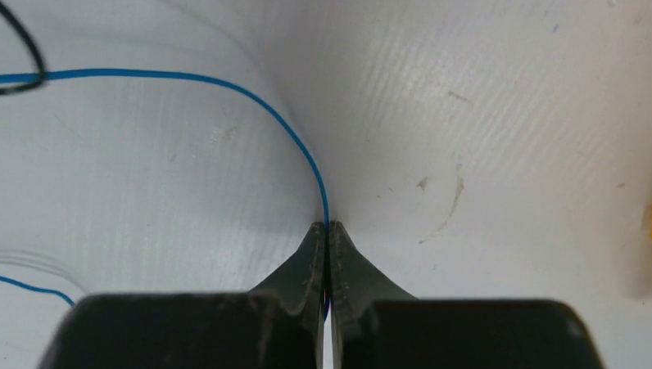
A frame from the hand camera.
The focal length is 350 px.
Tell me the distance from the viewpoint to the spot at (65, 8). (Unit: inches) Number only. 4.2
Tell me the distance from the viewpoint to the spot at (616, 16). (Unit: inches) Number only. 4.6
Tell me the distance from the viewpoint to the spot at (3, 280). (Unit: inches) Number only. 6.1
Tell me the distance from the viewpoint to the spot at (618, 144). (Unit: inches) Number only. 5.5
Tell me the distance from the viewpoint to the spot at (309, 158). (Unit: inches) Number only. 5.4
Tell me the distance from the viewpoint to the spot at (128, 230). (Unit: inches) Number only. 5.8
